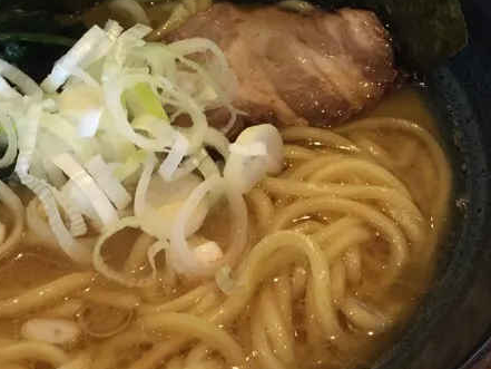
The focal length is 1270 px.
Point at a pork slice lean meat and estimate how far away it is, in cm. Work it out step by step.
Position in the image: (300, 60)
Edge pixels: (173, 36), (393, 80)
Span in the image = sqrt((393 - 173)^2 + (80 - 36)^2) = 224 px
Real span ≈ 5.9 cm
Distance from the camera = focal length * real span / span in the image = 1270 * 5.9 / 224 = 33.5 cm
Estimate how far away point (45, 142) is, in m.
0.309
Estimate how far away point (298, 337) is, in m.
0.289
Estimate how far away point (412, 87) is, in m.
0.338
